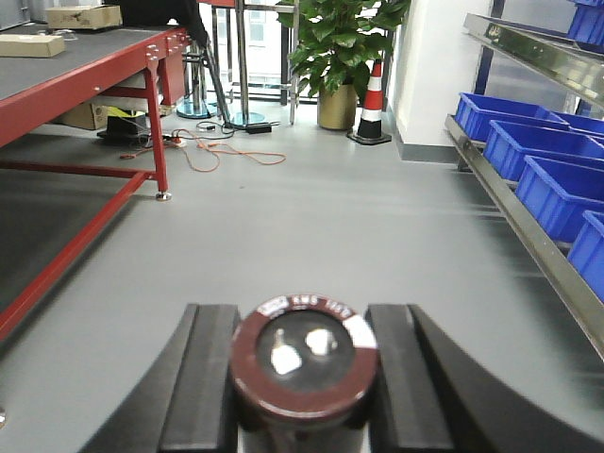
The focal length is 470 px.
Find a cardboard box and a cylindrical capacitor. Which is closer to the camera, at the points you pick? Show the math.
Cardboard box: pixel (76, 18), depth ~ 208.6 cm
Cylindrical capacitor: pixel (305, 351), depth ~ 9.5 cm
Depths: 9.5 < 208.6
Answer: cylindrical capacitor
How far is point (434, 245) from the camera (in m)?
2.084
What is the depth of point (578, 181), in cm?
171.3
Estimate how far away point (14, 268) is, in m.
1.831
